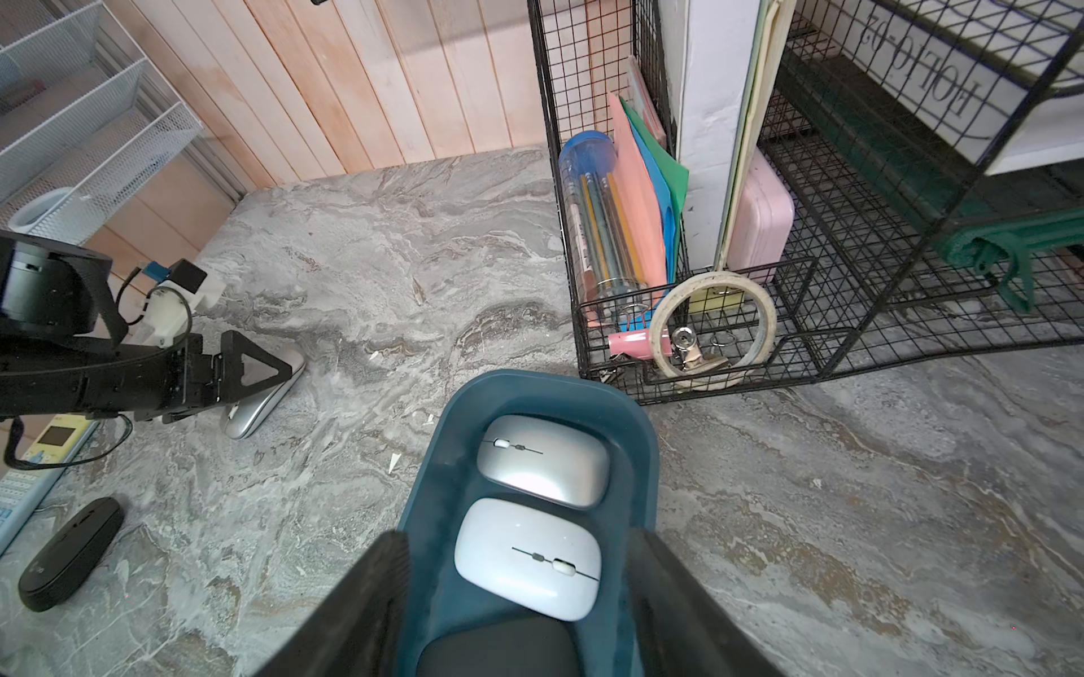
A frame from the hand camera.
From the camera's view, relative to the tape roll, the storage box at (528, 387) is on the left.
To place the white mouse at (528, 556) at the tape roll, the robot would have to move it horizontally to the right in the image.
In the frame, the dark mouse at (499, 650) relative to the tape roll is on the left.
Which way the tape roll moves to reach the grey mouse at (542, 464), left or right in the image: left.
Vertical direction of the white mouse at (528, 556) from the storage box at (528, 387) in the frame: down
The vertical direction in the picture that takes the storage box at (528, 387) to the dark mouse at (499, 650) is down.
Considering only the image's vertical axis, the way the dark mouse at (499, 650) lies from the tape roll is down.
